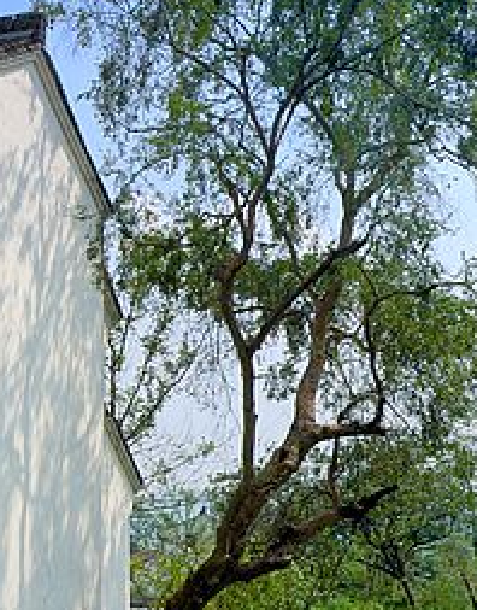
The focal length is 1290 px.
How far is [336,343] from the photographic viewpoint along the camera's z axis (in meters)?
11.3

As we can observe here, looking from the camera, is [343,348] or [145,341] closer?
[343,348]

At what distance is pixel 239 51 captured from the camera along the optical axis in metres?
9.91

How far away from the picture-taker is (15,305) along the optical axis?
973 cm

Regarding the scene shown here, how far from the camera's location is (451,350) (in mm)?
10435

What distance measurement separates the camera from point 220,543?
1054 centimetres

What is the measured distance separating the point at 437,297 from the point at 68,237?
10.1 feet

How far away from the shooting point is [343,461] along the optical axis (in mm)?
11944

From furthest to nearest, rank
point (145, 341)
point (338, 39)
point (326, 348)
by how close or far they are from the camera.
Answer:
point (145, 341), point (326, 348), point (338, 39)

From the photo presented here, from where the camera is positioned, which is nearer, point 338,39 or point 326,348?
point 338,39

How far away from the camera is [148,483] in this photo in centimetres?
1446

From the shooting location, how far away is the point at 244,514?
34.2 ft

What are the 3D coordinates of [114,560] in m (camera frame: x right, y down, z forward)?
(-1.13, 2.32, 11.56)

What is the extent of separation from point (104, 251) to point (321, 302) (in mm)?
1898

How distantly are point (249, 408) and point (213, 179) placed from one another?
6.49ft

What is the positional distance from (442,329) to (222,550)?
255 centimetres

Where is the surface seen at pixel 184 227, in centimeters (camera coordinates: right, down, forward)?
(-42, -59, 1007)

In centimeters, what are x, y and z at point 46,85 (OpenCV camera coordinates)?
(-154, -176, 1059)

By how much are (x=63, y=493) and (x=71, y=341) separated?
49.7 inches

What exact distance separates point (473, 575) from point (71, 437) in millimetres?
15140

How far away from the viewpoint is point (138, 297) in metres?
10.7

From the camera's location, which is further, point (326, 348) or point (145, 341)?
point (145, 341)

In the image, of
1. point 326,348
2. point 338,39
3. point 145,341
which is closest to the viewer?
point 338,39
